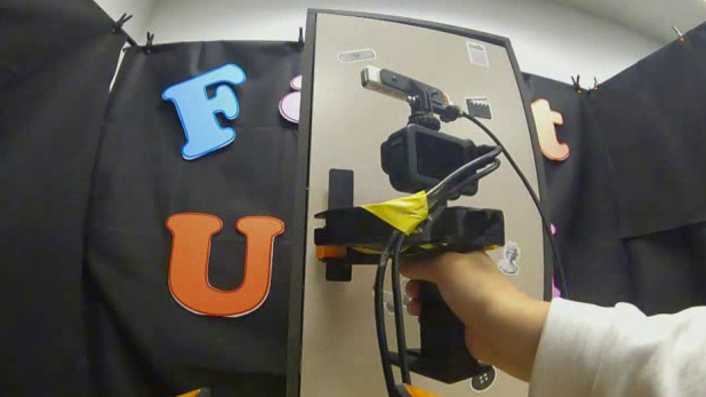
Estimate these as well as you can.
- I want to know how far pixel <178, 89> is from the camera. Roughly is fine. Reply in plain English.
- Roughly 106 cm.
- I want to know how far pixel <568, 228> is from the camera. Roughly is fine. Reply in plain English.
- Roughly 109 cm.
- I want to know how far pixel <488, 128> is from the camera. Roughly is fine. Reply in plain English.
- Roughly 56 cm.
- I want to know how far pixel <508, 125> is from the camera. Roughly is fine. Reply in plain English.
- Roughly 58 cm.
